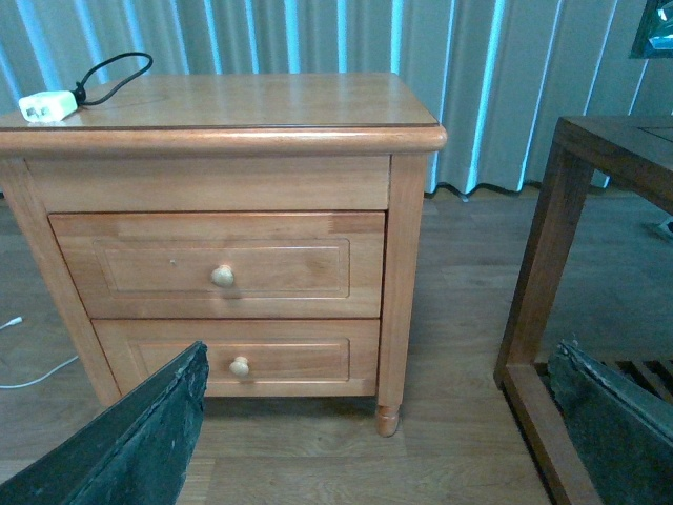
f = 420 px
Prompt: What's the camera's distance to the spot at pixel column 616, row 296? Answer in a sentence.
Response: From the viewpoint of this photo, the spot at pixel column 616, row 296 is 981 mm away.

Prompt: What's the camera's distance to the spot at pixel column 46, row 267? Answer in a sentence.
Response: From the viewpoint of this photo, the spot at pixel column 46, row 267 is 487 mm away.

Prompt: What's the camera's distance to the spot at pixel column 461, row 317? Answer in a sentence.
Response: From the viewpoint of this photo, the spot at pixel column 461, row 317 is 920 mm away.

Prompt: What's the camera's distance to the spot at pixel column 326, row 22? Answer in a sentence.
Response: From the viewpoint of this photo, the spot at pixel column 326, row 22 is 1158 mm away.

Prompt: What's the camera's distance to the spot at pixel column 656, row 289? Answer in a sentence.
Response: From the viewpoint of this photo, the spot at pixel column 656, row 289 is 1004 mm away.

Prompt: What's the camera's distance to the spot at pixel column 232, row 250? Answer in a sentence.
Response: From the viewpoint of this photo, the spot at pixel column 232, row 250 is 476 mm away.

